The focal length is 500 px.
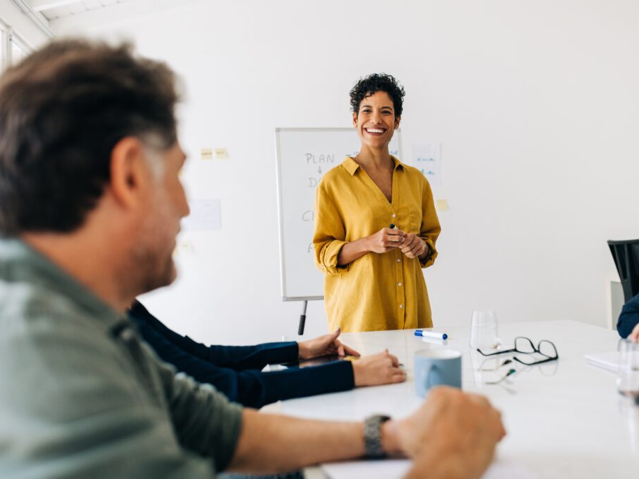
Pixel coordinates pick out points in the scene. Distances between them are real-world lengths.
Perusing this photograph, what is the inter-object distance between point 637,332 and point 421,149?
266 cm

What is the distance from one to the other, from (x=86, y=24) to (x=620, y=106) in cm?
415

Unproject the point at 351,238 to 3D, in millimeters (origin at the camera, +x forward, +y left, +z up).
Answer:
(2077, -136, 3)

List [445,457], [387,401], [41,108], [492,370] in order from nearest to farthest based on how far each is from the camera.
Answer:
[41,108], [445,457], [387,401], [492,370]

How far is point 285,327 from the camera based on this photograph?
147 inches

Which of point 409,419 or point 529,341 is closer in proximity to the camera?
point 409,419

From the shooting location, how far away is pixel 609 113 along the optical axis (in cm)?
385

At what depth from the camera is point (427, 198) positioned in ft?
7.38

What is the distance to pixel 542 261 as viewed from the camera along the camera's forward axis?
3.80 meters

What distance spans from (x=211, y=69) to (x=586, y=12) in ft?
9.66

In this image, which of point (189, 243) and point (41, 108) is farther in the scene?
point (189, 243)

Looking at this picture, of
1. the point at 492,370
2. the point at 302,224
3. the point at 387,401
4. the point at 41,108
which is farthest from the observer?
the point at 302,224

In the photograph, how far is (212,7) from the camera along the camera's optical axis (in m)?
3.77

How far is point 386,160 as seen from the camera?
222cm

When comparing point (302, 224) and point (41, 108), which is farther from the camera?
point (302, 224)

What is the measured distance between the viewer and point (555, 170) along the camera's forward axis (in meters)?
3.82

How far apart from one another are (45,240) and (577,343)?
146 cm

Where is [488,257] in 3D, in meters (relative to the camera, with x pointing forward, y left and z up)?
(3.75, -1.29, -0.13)

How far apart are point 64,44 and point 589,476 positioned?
0.87 m

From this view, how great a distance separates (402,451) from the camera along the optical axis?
77cm

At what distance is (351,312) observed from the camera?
2.02m

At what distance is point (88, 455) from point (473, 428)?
20.2 inches

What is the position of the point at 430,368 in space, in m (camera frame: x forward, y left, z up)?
(1.01, -0.23, -0.26)
